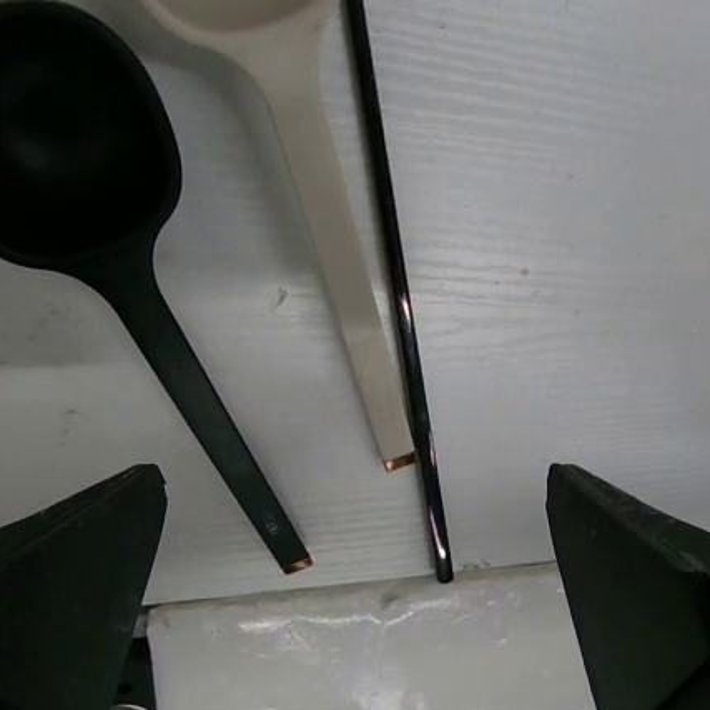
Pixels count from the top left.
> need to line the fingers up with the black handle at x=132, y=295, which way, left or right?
Left.
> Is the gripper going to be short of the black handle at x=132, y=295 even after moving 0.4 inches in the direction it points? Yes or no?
yes
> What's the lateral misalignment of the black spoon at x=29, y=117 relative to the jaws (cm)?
Something like 5.9 centimetres to the left.
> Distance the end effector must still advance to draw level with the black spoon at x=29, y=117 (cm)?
About 3.8 centimetres along the axis.
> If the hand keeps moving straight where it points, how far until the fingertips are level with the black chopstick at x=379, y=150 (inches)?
Estimated 2.6 inches.
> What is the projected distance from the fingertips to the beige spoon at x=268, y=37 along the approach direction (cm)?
I'd say 4.8 centimetres.
